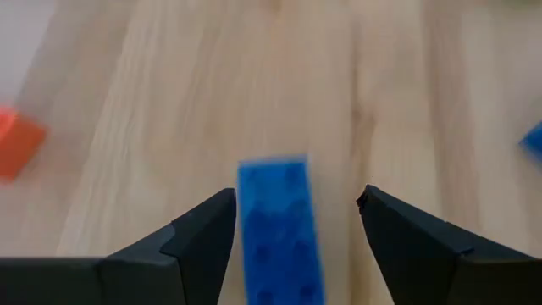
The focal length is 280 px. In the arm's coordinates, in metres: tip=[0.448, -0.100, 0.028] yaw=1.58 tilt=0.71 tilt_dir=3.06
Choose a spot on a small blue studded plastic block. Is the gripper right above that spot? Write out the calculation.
Small blue studded plastic block: pixel (279, 233)
Where the gripper would land: (294, 208)
Offset right in the image ≈ -0.006 m
Offset up in the image ≈ -0.011 m
Image right, in the arm's axes = (cos(yaw), sin(yaw)) = (cos(1.58), sin(1.58)) = (-0.009, 1.000)
Image up, in the arm's axes = (-sin(yaw), cos(yaw)) = (-1.000, -0.009)
Move = offset right × image right + offset up × image up = -0.006 × (-0.009, 1.000) + (-0.011) × (-1.000, -0.009) = (0.011, -0.006) m
Target = tip + move = (0.448, -0.100) + (0.011, -0.006) = (0.459, -0.106) m
Length of the move = √(0.011² + (-0.006)²) = 0.013 m
Lined up (within 0.02 m)? 0.013 < 0.02, so yes
